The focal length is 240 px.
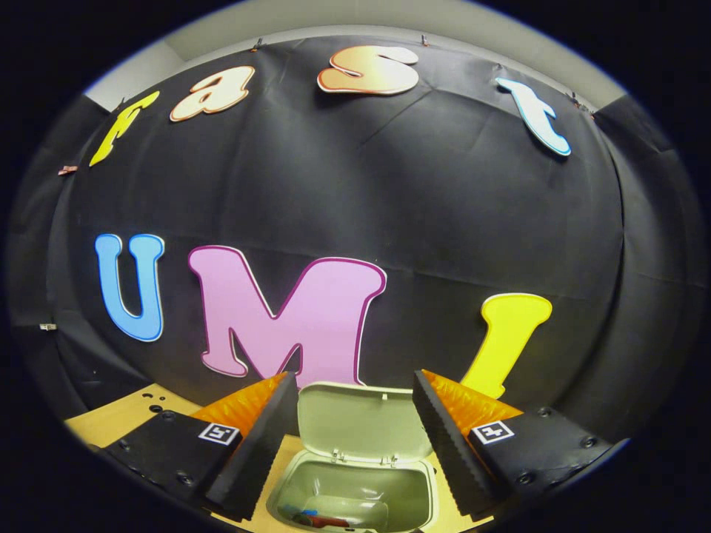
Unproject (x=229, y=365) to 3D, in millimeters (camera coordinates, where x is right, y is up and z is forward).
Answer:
(-251, -220, 386)

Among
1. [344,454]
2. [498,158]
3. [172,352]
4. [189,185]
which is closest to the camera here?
[344,454]

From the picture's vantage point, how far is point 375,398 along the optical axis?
211 mm

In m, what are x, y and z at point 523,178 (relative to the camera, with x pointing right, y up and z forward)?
(0.290, 0.177, 0.308)

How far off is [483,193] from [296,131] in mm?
321

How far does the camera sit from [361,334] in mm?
357

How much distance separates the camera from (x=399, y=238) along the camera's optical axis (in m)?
0.34

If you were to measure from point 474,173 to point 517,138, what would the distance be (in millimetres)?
153

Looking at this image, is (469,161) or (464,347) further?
(464,347)

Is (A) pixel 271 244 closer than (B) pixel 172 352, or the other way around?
(A) pixel 271 244

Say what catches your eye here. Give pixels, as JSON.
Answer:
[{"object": "open bin", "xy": [354, 492]}]

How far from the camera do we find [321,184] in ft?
1.09

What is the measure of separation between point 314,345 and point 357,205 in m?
0.26

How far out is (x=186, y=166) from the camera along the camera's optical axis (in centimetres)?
33.3

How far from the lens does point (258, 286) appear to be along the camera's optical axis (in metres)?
0.35

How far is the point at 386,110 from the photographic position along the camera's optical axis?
31.4 cm

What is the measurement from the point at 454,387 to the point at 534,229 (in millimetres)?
356

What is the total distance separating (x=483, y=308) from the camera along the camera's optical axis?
336 mm
